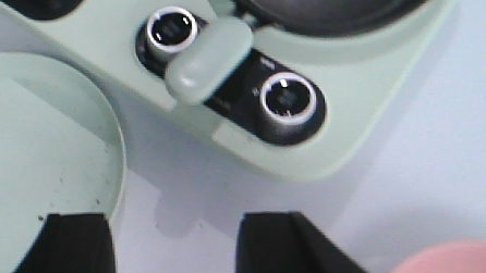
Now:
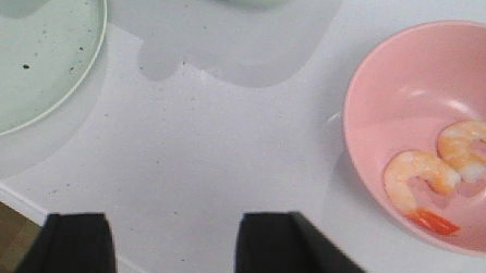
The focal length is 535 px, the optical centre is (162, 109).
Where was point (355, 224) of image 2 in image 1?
out of view
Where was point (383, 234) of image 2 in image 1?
out of view
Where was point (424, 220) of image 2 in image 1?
out of view
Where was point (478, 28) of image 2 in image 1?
out of view
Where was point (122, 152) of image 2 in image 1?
out of view
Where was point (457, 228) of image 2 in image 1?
out of view
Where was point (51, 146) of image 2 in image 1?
out of view
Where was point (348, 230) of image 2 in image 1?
out of view
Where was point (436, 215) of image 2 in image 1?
out of view
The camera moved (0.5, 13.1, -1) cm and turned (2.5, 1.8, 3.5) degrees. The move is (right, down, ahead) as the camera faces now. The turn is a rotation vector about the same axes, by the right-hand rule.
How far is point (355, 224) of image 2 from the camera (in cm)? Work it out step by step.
Match in image 1: out of view, so can't triangulate
Depth ≈ 33.8 cm
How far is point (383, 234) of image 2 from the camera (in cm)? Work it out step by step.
Match in image 1: out of view, so can't triangulate
Depth ≈ 33.6 cm
